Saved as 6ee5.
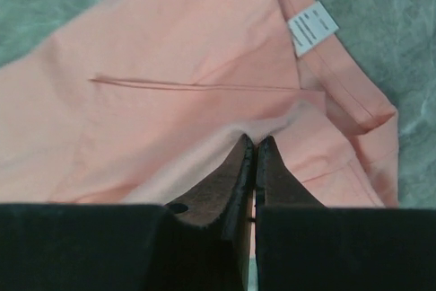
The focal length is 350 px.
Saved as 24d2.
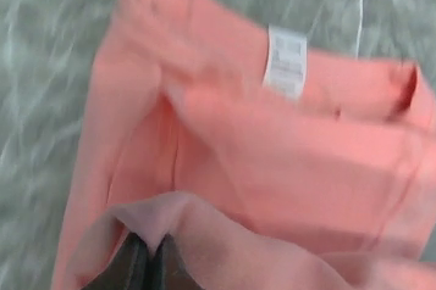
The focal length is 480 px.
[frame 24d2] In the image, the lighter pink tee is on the right.
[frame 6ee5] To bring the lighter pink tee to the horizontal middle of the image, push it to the right.
